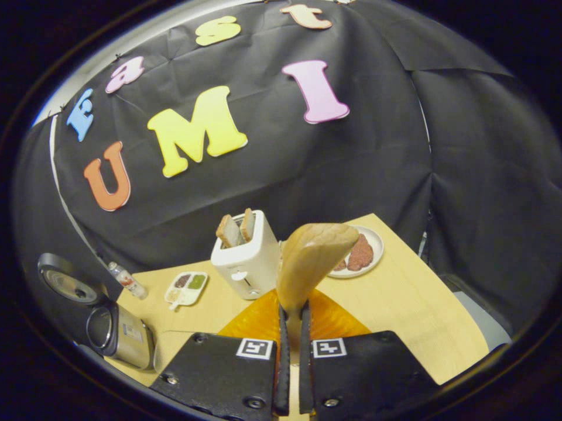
Query: What is the Euclidean distance between the white toaster at [247, 263] and the point at [336, 128]? I need it in centimetres. No need to be exact. Say it as you would aloud.
Result: Fifty-eight centimetres
Query: Q: distance between the wooden spoon at [314, 257] and the divided dish at [185, 287]? I need it in centimetres. No need to be exact. Say it as you would aloud.
Result: Sixty-two centimetres
Query: Distance from camera to the divided dish at [185, 287] minus distance to the white toaster at [247, 263]: what is it? I need it in centimetres. No need to be exact. Say it as you would aloud.
Result: Fifteen centimetres
Query: am i right that the point at [301, 127] is further from camera than the point at [306, 341]
Answer yes or no.
Result: Yes
Query: Tell which is farther away: the point at [410, 316] or the wooden spoon at [314, 257].
Result: The point at [410, 316]
Query: Work out how far the point at [386, 320] is from the camera's viewpoint. I need it in centimetres. No need to be exact. Say it as you would aloud.
Result: Twenty-six centimetres
Query: which is nearer, the point at [257, 339] or the point at [336, 128]
Result: The point at [257, 339]
